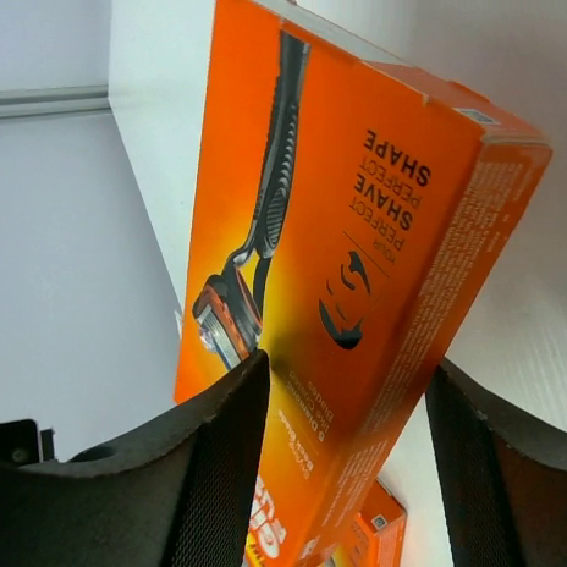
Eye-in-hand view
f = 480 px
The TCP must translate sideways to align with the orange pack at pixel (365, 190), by 0.5 cm right.
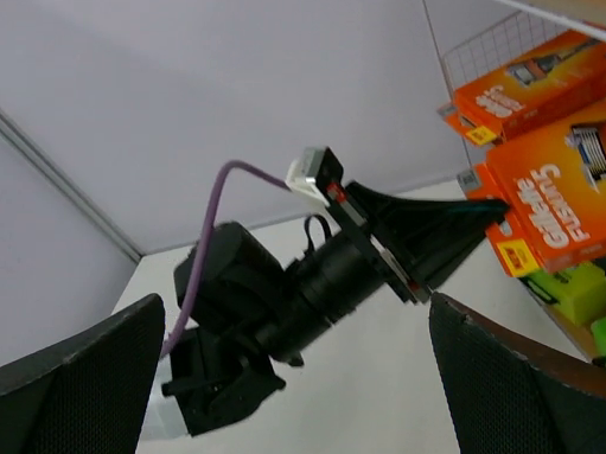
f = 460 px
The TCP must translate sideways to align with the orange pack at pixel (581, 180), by 19.7 cm right.
